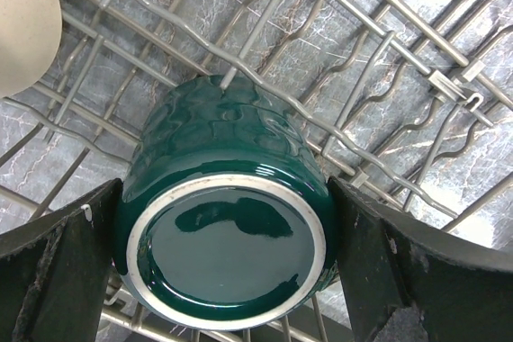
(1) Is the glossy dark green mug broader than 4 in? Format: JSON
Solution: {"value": false}
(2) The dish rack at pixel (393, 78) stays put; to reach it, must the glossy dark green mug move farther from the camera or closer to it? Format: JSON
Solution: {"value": "farther"}
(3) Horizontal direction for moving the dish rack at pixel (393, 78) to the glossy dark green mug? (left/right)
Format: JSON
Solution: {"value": "left"}
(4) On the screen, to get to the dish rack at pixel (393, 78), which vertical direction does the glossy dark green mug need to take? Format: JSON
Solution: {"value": "up"}
